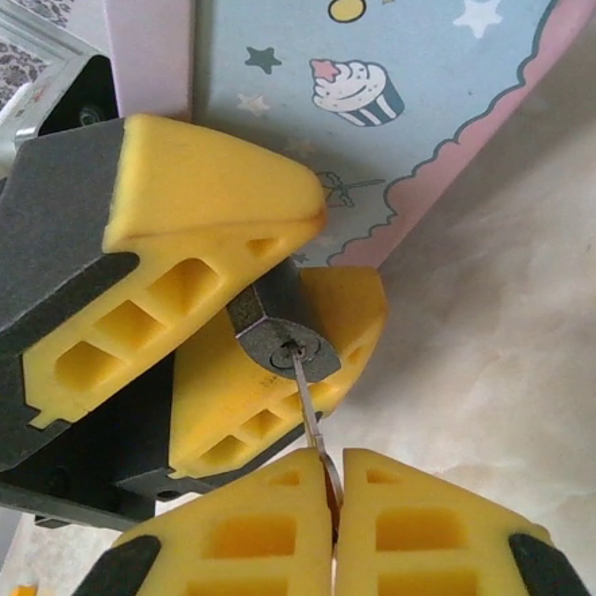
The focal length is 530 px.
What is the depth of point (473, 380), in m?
0.149
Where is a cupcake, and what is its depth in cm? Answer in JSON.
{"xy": [356, 88], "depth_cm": 10.0}
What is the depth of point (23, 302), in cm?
8.5
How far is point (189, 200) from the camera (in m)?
0.089
